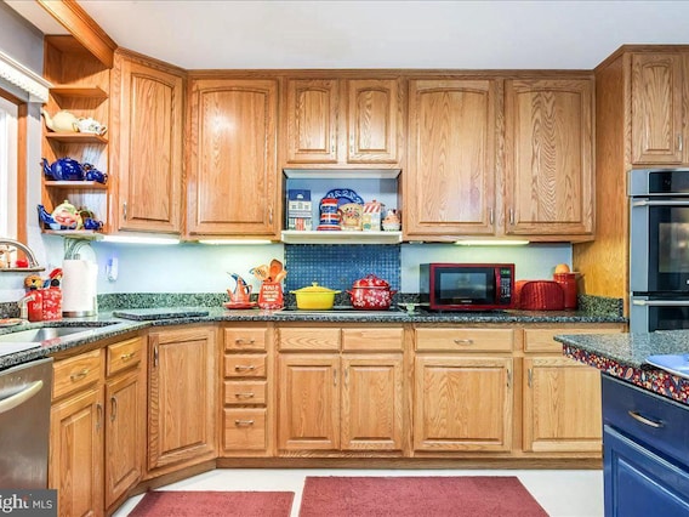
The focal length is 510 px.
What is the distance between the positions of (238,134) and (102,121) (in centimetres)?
71

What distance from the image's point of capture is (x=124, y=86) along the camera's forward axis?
2795 millimetres

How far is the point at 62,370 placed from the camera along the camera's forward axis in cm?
180

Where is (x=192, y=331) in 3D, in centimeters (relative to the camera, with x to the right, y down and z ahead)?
(-79, 38, 270)

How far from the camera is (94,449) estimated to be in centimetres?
202

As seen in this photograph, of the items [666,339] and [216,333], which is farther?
[216,333]

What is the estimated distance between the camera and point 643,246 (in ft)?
8.69

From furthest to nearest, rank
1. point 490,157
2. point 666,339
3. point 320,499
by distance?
1. point 490,157
2. point 320,499
3. point 666,339

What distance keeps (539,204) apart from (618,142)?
0.53 meters

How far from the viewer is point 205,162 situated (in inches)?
119

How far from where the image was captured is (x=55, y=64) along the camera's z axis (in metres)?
2.71

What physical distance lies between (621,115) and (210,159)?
7.63ft

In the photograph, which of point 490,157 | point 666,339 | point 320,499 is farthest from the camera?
point 490,157

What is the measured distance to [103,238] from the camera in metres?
2.79

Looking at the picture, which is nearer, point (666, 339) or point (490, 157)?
point (666, 339)

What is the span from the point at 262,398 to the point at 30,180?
1.61m

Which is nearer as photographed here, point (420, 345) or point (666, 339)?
point (666, 339)

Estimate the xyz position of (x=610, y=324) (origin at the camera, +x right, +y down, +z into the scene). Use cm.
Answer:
(144, 36, 272)

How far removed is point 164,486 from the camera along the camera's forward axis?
262 centimetres

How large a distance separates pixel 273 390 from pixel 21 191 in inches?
63.2

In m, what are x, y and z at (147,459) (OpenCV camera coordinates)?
(-0.96, 0.98, 2.53)

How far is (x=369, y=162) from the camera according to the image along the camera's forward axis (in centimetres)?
304

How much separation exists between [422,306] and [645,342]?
1791 mm
